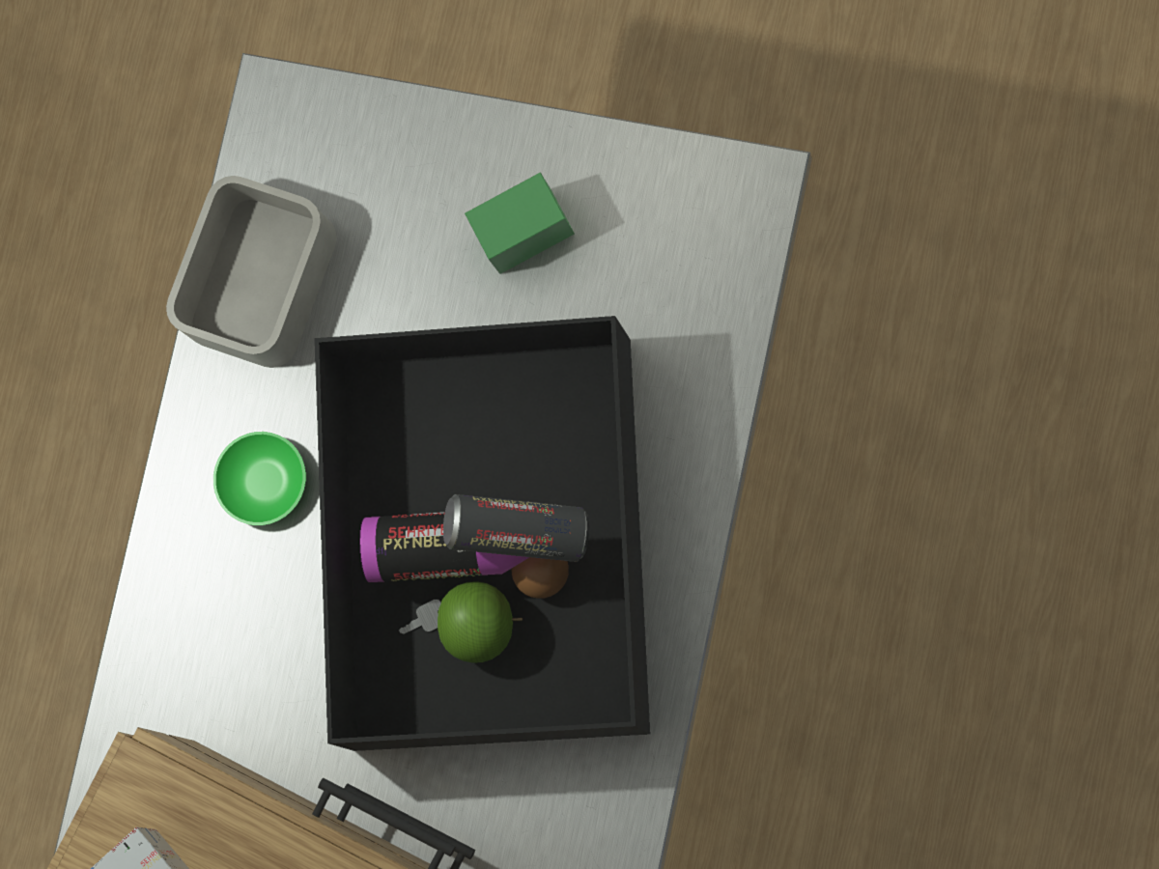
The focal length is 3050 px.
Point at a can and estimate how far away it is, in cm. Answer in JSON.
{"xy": [516, 528], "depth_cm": 291.4}
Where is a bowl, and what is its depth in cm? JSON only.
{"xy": [259, 478], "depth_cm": 311.5}
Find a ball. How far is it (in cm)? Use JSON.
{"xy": [540, 576], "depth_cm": 300.4}
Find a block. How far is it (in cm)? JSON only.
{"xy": [519, 223], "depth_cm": 305.2}
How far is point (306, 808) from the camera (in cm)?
292.3
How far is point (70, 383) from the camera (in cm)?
408.7
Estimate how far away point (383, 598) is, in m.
3.078
